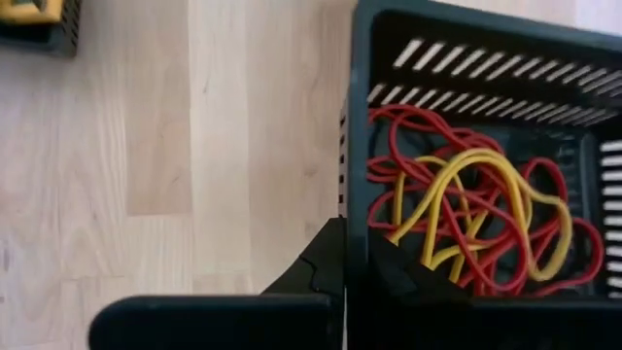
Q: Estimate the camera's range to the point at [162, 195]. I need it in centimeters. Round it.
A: 25
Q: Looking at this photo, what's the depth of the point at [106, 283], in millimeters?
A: 241
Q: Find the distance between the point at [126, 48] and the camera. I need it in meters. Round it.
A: 0.25
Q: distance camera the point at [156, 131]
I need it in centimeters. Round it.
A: 25
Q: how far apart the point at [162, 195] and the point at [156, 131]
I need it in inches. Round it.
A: 2
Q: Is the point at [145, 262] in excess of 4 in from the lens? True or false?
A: True
